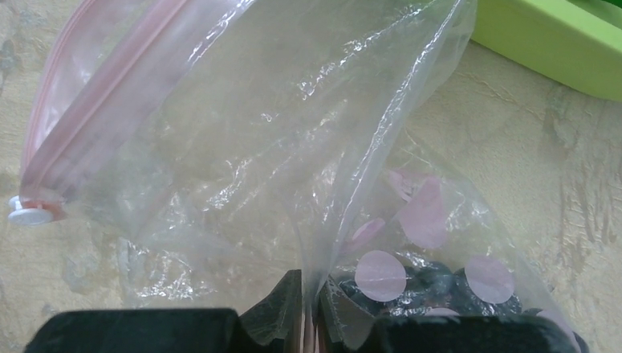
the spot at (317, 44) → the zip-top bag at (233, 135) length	2.8 in
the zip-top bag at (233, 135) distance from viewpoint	7.9 in
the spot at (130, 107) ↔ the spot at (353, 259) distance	5.9 in
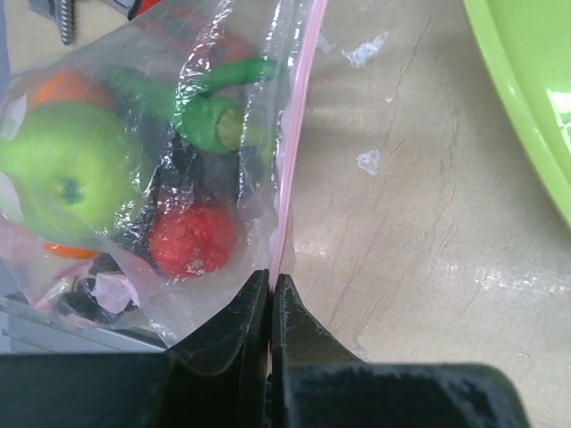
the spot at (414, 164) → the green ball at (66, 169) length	8.2 in
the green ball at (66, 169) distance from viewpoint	8.1 in
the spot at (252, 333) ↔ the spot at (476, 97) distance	8.5 in
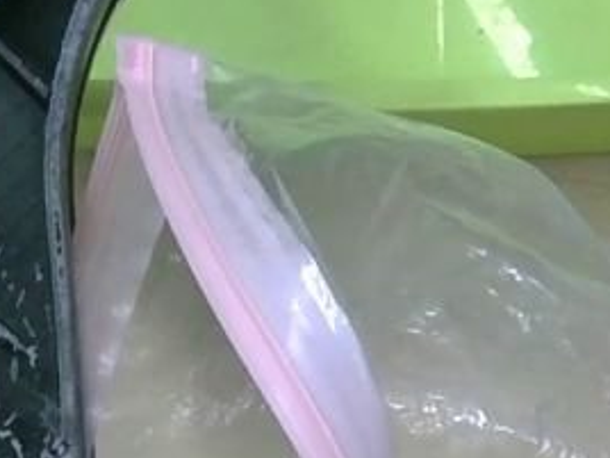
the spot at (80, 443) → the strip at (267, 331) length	3.5 in
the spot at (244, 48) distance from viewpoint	14.2 in
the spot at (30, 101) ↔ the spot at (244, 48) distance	7.0 in
